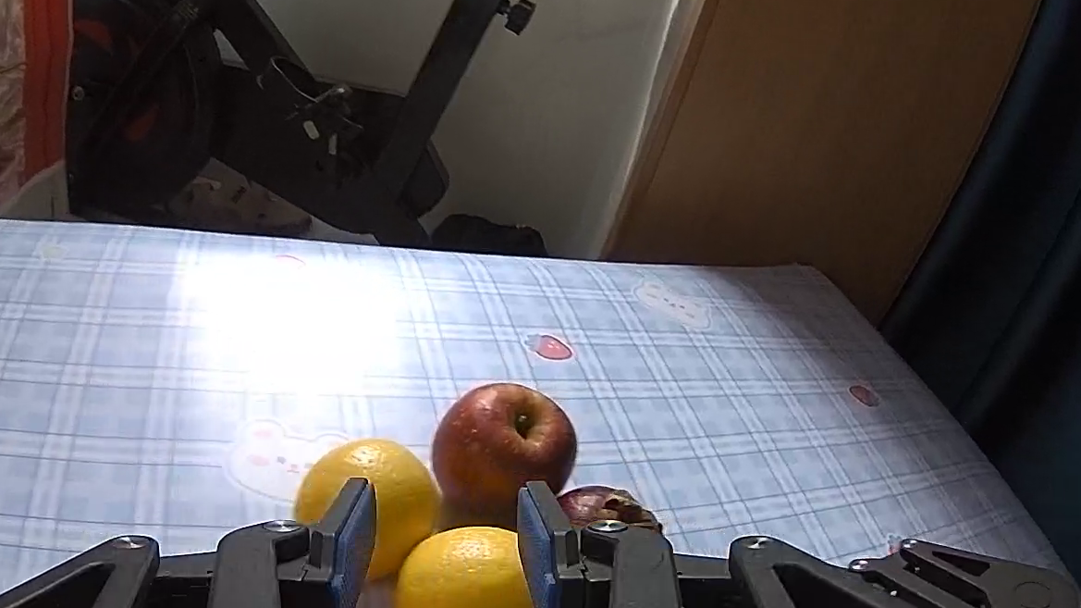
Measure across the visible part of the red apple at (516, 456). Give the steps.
Physical size ≈ 6.4 cm
Endpoints: (432, 456), (574, 456)
Size in the image = 574 - 432 = 142 px
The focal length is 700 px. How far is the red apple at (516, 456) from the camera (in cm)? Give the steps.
Depth = focal length · physical size / size in the image = 700 · 6.4 / 142 = 31.5 cm
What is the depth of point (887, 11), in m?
0.480
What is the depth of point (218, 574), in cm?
8.7
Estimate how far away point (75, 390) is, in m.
0.325
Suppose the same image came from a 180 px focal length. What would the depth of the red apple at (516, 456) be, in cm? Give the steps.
Depth = focal length · physical size / size in the image = 180 · 6.4 / 142 = 8.1 cm
